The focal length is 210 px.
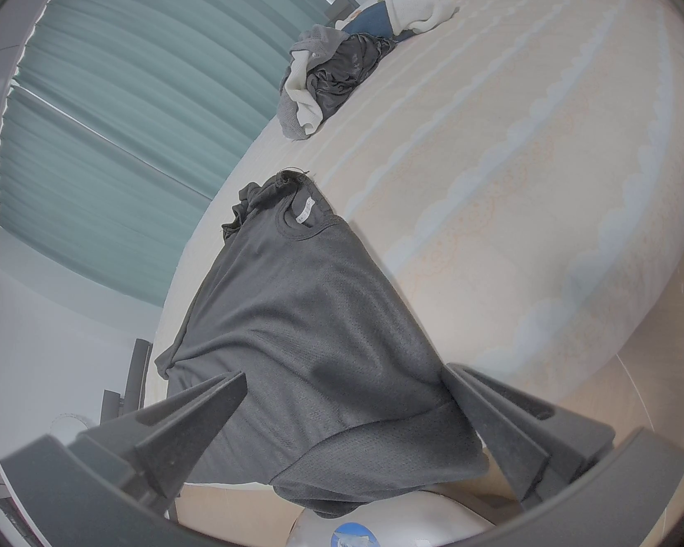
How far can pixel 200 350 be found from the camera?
0.286 m

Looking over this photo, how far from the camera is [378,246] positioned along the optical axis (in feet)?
0.455

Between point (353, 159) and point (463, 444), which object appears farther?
point (353, 159)

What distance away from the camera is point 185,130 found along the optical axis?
111.1 centimetres

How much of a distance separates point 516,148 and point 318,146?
27.0 centimetres

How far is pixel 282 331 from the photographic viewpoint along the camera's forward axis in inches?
6.55

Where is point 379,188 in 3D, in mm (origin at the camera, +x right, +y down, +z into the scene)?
(30, -67, 160)

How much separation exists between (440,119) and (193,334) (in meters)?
0.497

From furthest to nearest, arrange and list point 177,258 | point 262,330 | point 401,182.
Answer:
point 177,258
point 262,330
point 401,182

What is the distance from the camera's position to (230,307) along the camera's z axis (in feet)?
0.889

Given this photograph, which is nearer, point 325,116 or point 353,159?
point 353,159

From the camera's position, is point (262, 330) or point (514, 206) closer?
point (514, 206)

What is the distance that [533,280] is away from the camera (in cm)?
7.2

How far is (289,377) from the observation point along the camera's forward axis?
0.144m

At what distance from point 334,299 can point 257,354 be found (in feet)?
0.340

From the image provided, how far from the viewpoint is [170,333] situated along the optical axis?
1.910 feet

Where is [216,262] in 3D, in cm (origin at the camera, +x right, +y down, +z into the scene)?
(-24.2, -2.0, 37.7)

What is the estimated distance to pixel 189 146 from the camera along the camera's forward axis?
120.0 cm

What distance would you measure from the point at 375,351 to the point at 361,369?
1.3 cm

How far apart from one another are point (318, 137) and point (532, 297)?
349mm

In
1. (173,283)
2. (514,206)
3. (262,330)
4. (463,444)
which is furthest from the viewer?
(173,283)

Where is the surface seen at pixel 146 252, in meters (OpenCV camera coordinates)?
(-1.912, -0.190, 1.617)

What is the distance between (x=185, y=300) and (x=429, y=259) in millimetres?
685
